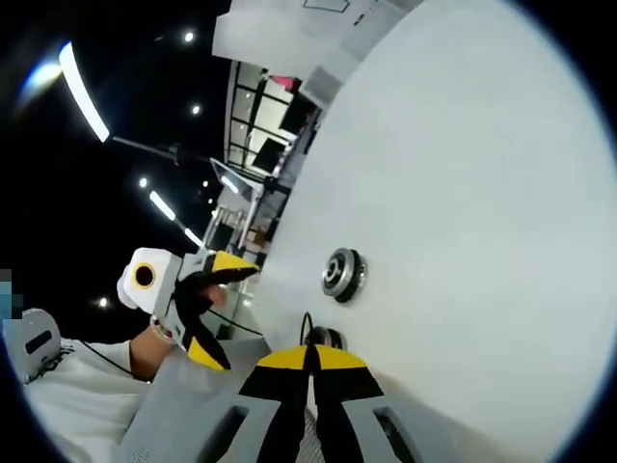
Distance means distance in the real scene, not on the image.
Prompt: What's the as-the-crow-flies distance from the point at column 323, row 189 to the point at column 270, row 295? Reply in plain English.
Response: I get 244 mm.

Prompt: What's the distance to the point at column 314, row 122 from the camera position? Reply in plain English.
Response: Approximately 1981 mm.

Prompt: depth from camera for the point at column 323, row 189
Reply in plain English.
Response: It's about 364 mm away.

Prompt: What is the depth value of the point at column 381, row 135? Reply in plain English.
Response: It's roughly 224 mm from the lens.

Prompt: Camera-wise, the point at column 270, row 120 or the point at column 227, row 159, which is closer? Reply in plain English.
Response: That would be the point at column 270, row 120.

Prompt: How much distance separates the camera from the point at column 270, row 295? Reply in plain English.
Response: 423 mm from the camera.

Prompt: Say the depth of the point at column 457, row 115. Reply in plain English.
Response: 106 mm or so.

Prompt: The point at column 457, row 115 and the point at column 381, row 135: distance? Reply in plain English.
Response: Around 127 mm.

